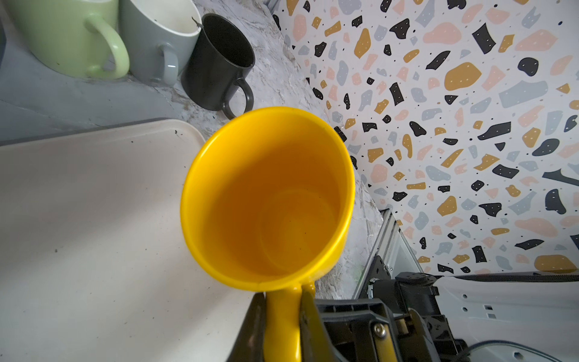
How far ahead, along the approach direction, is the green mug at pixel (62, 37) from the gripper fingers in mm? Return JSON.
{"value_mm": 169}
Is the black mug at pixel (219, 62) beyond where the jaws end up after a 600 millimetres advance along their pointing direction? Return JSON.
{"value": false}
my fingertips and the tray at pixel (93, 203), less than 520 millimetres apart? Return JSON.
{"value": true}
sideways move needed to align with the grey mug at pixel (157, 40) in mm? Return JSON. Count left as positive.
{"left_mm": 139}
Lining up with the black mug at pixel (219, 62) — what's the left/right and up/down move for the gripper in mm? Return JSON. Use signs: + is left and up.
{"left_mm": 86, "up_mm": 109}
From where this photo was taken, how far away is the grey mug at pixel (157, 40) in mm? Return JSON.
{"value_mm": 223}
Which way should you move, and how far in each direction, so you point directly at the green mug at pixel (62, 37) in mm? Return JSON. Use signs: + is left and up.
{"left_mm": 204, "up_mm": 122}
